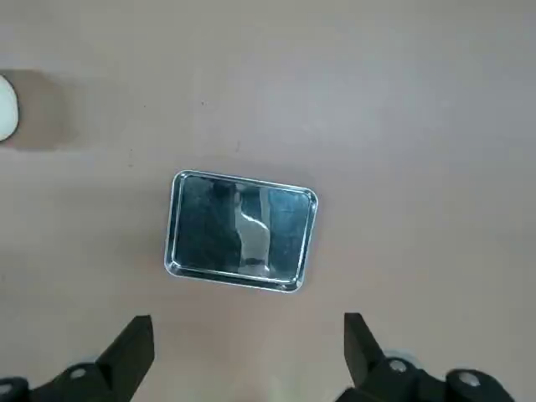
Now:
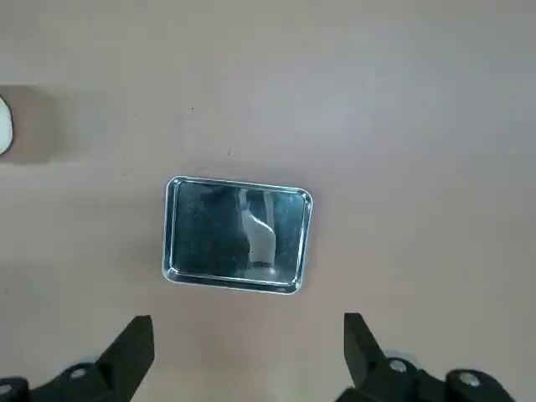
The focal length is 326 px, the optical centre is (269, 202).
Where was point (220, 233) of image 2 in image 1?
[224, 228]
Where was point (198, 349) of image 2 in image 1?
[197, 344]
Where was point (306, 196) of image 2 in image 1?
[311, 196]
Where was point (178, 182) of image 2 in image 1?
[185, 175]
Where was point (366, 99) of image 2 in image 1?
[376, 102]
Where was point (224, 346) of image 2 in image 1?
[222, 341]
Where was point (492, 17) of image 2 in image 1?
[503, 28]
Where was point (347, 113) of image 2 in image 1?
[356, 115]
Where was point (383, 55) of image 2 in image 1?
[394, 60]
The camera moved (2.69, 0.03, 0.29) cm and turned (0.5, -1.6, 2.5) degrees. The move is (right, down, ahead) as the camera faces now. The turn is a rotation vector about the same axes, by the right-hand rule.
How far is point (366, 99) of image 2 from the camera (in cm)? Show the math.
Match in image 1: (376, 102)
Lens distortion: small
With the camera's turn undone = (376, 102) rotated by (-0.5, 1.6, -2.5) degrees = (381, 99)
Disparity in x = 381 - 366 = 15 px
Pixels from centre = 381 - 269 = 112 px
Depth = (focal length · move right - pixels from centre · move ahead) / disparity = (326 · 2.69 - 112 · 0.29) / 15 = (876.94 - 32.48) / 15 = 844.46 / 15 = 56.3 cm
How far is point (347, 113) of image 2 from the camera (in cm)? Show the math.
Match in image 1: (356, 115)
Lens distortion: small
With the camera's turn undone = (356, 115) rotated by (-0.5, 1.6, -2.5) degrees = (362, 113)
Disparity in x = 362 - 347 = 15 px
Pixels from centre = 362 - 269 = 93 px
Depth = (focal length · move right - pixels from centre · move ahead) / disparity = (326 · 2.69 - 93 · 0.29) / 15 = (876.94 - 26.97) / 15 = 849.97 / 15 = 56.7 cm
